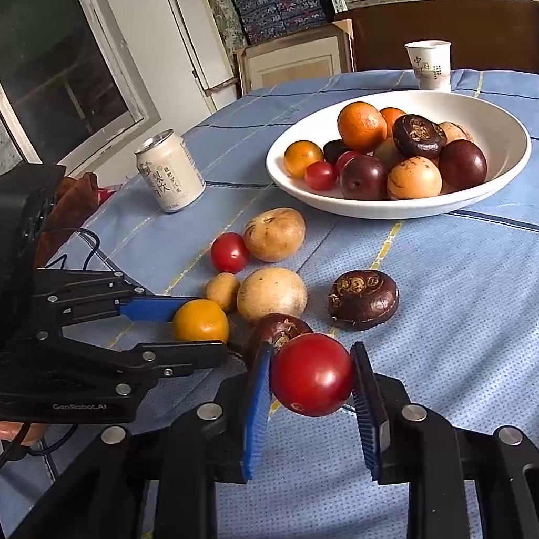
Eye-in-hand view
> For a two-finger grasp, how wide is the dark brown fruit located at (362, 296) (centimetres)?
About 4.1 cm, judging by the image.
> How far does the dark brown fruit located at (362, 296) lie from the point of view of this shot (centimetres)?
The dark brown fruit located at (362, 296) sits about 17.8 cm away.
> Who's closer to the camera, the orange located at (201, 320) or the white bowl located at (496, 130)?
The orange, I think.
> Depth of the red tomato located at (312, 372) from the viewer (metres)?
The camera is 0.105 m from the red tomato located at (312, 372).
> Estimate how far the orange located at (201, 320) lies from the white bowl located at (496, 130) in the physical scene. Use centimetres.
I'd say 32.3 cm.
